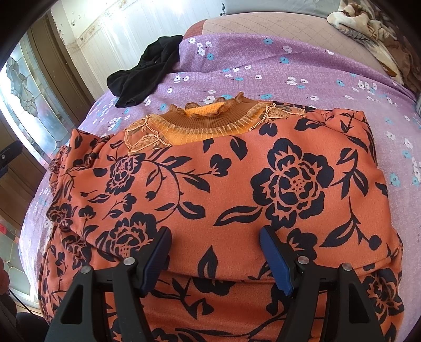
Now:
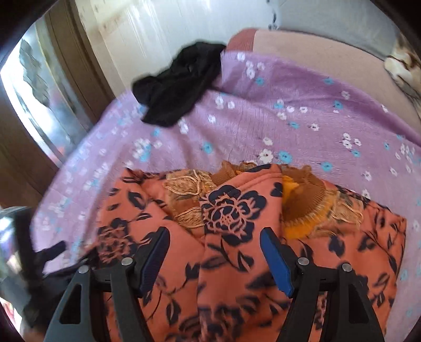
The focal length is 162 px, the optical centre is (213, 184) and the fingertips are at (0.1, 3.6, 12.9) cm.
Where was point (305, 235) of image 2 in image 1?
[237, 133]
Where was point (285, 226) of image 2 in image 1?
[217, 131]
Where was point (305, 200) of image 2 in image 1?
[236, 111]
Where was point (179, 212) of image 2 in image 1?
[133, 144]
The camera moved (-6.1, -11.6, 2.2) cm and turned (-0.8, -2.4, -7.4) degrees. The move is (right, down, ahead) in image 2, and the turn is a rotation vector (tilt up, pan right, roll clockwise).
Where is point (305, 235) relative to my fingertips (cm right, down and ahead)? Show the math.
In image 1: (237, 133)
Lens distortion: too large to triangulate
Estimated depth ≈ 16.0 cm
Right of the camera ≈ 10.7 cm
Down from the camera ≈ 5.9 cm
From the fingertips = (right, down, depth) - fingertips = (10.7, 5.9, 16.0) - (0.1, 3.6, 12.9) = (10.6, 2.3, 3.1) cm
Would closing now pinch that exact spot? no
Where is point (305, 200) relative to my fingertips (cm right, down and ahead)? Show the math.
In image 1: (236, 111)
Lens distortion: too large to triangulate
Estimated depth ≈ 17.4 cm
Right of the camera ≈ 11.2 cm
Down from the camera ≈ 1.9 cm
From the fingertips = (right, down, depth) - fingertips = (11.2, 1.9, 17.4) - (0.1, 3.6, 12.9) = (11.1, -1.7, 4.5) cm
Would closing now pinch that exact spot? no
